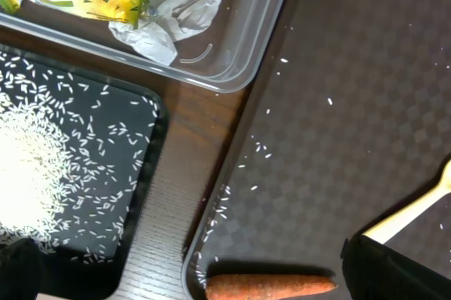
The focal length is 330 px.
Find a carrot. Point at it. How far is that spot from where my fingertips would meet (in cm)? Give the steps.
Where the fingertips would meet: pixel (186, 254), depth ≈ 9.5 cm
Carrot: pixel (268, 286), depth ≈ 31.7 cm
Forward = object depth - fingertip depth = 31.7 - 9.5 = 22.2 cm
Right of the fingertips ≈ 7.7 cm
Down from the fingertips ≈ 11.0 cm
Distance = √(forward² + right² + down²) = √(22.2² + 7.7² + 11.0²) = 25.9 cm
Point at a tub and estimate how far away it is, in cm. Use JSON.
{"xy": [217, 63], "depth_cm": 28.3}
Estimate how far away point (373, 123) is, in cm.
30.5
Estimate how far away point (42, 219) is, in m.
0.29
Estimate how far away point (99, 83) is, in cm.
27.6
